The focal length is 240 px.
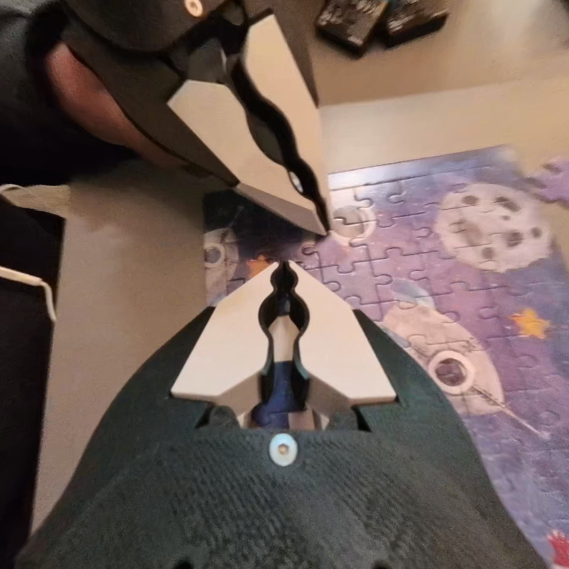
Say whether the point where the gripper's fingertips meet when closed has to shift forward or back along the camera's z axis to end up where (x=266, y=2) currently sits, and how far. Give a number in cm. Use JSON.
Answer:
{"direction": "back", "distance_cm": 4.9}

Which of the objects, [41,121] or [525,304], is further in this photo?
[41,121]

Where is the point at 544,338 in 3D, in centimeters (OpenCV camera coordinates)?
(14.3, 3.0, 13.1)

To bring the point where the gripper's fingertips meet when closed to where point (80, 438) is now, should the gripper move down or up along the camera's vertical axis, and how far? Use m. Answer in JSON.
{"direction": "down", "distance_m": 0.107}

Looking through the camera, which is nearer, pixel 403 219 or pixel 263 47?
pixel 263 47

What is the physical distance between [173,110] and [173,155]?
0.02 meters

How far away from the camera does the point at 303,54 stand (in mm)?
115

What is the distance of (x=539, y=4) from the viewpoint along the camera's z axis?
197mm

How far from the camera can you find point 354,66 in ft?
0.65

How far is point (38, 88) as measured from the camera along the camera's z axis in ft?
0.48

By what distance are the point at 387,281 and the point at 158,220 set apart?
6.53 inches

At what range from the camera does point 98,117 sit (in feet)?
0.45

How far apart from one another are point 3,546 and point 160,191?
0.758 feet

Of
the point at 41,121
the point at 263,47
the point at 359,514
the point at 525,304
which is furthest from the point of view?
the point at 41,121

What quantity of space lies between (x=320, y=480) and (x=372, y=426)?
0.02 m

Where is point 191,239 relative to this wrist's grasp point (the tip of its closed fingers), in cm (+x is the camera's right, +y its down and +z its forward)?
(-6.6, -1.7, 1.7)

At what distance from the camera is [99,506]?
0.139 ft

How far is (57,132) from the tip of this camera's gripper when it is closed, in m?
0.19

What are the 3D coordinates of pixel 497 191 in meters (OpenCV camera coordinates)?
(0.140, -0.061, 0.157)

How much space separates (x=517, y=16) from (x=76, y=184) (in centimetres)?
38.7

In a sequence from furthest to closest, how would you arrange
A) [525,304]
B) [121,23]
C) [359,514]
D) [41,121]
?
1. [41,121]
2. [525,304]
3. [121,23]
4. [359,514]

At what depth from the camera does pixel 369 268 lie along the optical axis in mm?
152

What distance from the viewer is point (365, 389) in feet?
0.21

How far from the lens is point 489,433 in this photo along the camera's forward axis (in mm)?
122

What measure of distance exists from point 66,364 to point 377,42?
34.2cm

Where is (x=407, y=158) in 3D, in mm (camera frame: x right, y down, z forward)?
(87, -89, 170)

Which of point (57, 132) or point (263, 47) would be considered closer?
point (263, 47)
